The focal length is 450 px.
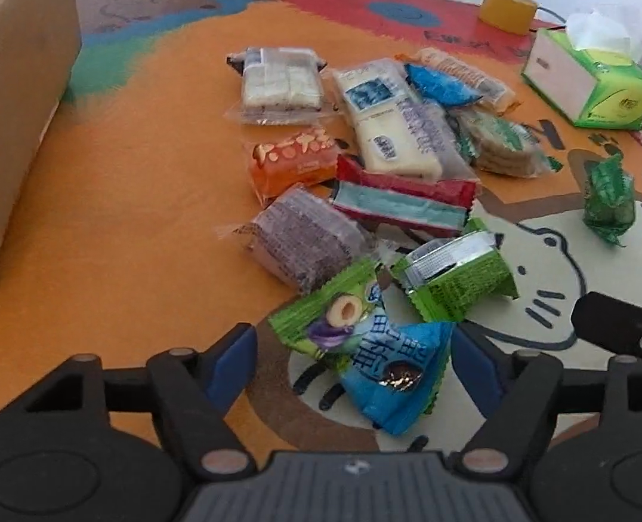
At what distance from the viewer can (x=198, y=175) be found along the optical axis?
0.227m

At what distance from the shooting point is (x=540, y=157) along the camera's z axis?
10.41 inches

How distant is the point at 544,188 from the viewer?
0.270 metres

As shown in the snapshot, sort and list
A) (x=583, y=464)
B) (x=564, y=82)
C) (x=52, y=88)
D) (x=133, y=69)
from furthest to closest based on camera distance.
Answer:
(x=564, y=82) > (x=133, y=69) > (x=52, y=88) > (x=583, y=464)

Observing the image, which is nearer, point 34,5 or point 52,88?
point 34,5

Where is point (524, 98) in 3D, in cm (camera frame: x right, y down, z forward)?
(18.9, -15.0, 36.3)

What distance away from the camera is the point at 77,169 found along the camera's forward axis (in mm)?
216

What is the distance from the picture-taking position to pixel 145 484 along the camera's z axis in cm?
5.5

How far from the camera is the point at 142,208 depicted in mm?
207

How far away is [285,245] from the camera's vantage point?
17.7 centimetres

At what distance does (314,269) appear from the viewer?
0.571ft

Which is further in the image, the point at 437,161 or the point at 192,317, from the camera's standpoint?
the point at 437,161

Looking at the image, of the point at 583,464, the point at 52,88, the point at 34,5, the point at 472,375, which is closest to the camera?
the point at 583,464

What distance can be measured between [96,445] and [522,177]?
0.940 feet

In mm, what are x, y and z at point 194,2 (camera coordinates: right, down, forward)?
(-142, -272, 404)

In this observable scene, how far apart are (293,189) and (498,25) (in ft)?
1.629

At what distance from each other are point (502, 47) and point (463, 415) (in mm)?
457

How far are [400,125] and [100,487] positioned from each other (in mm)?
222

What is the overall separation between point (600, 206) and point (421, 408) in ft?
0.583

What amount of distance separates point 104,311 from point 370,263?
0.111 metres

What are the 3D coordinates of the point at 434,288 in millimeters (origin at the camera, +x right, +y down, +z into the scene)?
(47, 12, 179)

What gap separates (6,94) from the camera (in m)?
0.153

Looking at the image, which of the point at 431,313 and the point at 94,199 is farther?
the point at 94,199
